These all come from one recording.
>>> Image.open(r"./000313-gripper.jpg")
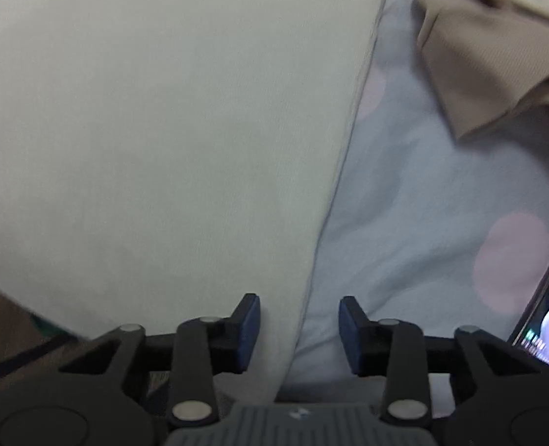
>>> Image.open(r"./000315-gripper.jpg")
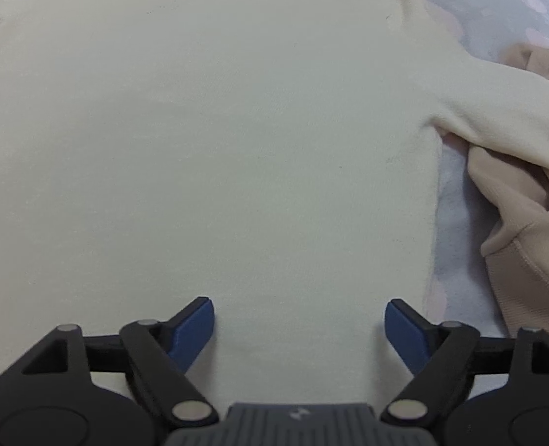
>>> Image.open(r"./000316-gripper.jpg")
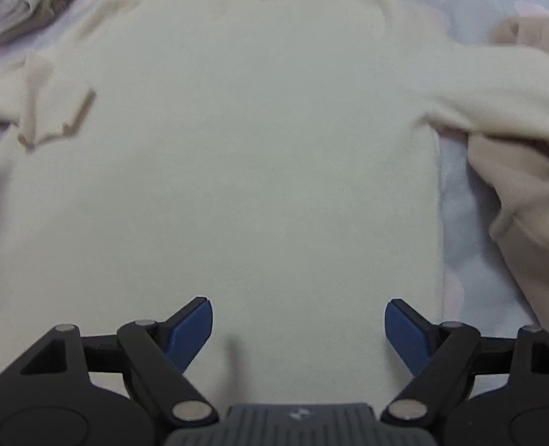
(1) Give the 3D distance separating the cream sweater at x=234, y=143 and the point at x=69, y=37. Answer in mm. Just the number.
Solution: 292
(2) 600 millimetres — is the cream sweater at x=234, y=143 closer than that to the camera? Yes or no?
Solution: yes
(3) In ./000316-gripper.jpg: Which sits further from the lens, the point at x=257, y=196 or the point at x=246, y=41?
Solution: point at x=246, y=41
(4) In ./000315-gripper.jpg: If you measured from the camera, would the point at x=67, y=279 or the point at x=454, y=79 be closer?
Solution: point at x=67, y=279
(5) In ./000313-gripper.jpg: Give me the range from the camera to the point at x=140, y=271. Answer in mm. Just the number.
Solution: 190
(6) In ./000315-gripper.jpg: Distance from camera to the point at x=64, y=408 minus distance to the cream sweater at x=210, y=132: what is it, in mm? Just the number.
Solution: -153
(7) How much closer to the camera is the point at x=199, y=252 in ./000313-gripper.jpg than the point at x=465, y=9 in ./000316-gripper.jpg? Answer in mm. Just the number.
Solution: 132
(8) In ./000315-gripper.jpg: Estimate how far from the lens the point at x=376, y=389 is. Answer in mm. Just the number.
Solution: 162
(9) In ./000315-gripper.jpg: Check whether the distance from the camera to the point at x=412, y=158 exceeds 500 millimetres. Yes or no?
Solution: no
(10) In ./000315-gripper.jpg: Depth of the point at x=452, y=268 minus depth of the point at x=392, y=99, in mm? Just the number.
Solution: -32
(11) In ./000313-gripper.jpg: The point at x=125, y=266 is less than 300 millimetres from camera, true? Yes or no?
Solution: yes
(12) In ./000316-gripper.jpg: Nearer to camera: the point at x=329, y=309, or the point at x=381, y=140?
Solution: point at x=329, y=309
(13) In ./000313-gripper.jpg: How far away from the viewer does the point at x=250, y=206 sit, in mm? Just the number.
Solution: 196
